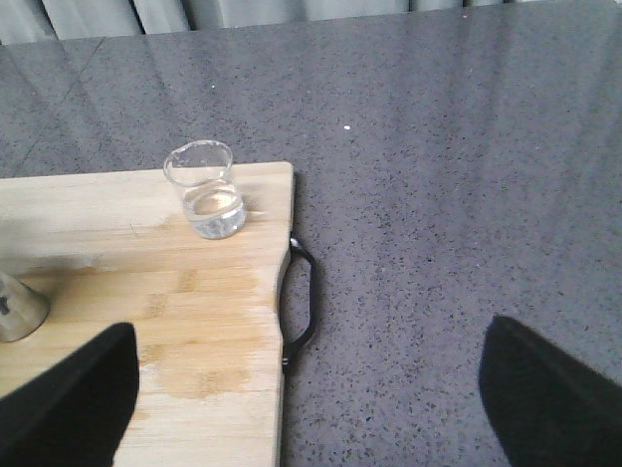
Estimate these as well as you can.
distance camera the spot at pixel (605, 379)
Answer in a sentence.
I'd say 3.4 inches.
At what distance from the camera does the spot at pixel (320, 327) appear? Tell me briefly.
Estimated at 13.0 inches.
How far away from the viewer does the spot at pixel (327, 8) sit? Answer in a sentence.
The camera is 25.5 inches from the spot at pixel (327, 8).
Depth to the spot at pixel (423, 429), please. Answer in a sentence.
The spot at pixel (423, 429) sits about 11.0 inches away.
